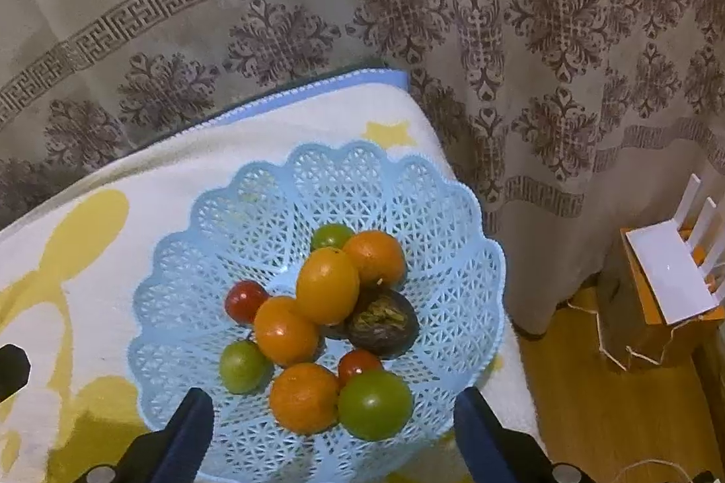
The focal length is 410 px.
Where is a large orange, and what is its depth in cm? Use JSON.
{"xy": [303, 398], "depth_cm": 19.7}
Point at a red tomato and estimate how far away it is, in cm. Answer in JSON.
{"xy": [244, 297], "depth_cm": 25.4}
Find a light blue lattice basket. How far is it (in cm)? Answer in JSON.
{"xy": [252, 228], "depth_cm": 28.2}
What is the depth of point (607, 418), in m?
0.72
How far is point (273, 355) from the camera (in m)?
0.22
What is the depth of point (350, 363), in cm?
21.1
